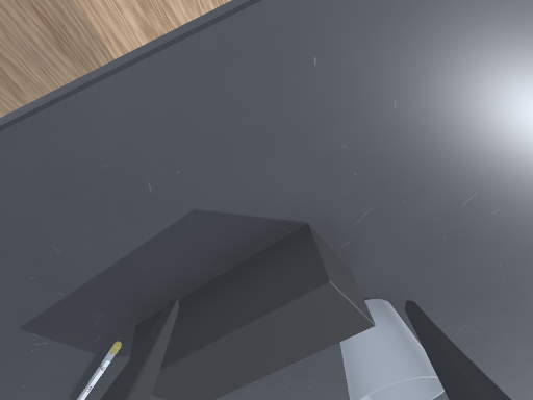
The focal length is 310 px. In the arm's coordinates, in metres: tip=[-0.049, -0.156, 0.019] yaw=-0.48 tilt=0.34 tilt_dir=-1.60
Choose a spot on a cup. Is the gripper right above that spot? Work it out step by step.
Cup: at (387, 360)
Going straight down, the gripper lands at: (252, 140)
Error right in the picture ≈ 0.110 m
Error up in the picture ≈ -0.190 m
Picture right, in the arm's axes = (cos(yaw), sin(yaw)) = (cos(-0.48), sin(-0.48)) = (0.887, -0.462)
Picture up, in the arm's axes = (-sin(yaw), cos(yaw)) = (0.462, 0.887)
Move = error right * picture right + error up * picture up = 0.110 * (0.887, -0.462) + (-0.190) * (0.462, 0.887) = (0.010, -0.219) m
Goal = tip + move = (-0.049, -0.156) + (0.010, -0.219) = (-0.039, -0.375) m
Length of the move = sqrt(0.010^2 + (-0.219)^2) = 0.219 m
Lined up (within 0.02 m)? 0.219 >= 0.02, so no
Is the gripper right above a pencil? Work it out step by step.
Pencil: at (100, 370)
Going straight down, the gripper lands at: (252, 140)
Error right in the picture ≈ -0.165 m
Error up in the picture ≈ -0.253 m
Picture right, in the arm's axes = (cos(yaw), sin(yaw)) = (cos(-0.48), sin(-0.48)) = (0.887, -0.462)
Picture up, in the arm's axes = (-sin(yaw), cos(yaw)) = (0.462, 0.887)
Move = error right * picture right + error up * picture up = -0.165 * (0.887, -0.462) + (-0.253) * (0.462, 0.887) = (-0.263, -0.148) m
Goal = tip + move = (-0.049, -0.156) + (-0.263, -0.148) = (-0.312, -0.304) m
Length of the move = sqrt((-0.263)^2 + (-0.148)^2) = 0.302 m
Lined up (within 0.02 m)? 0.302 >= 0.02, so no
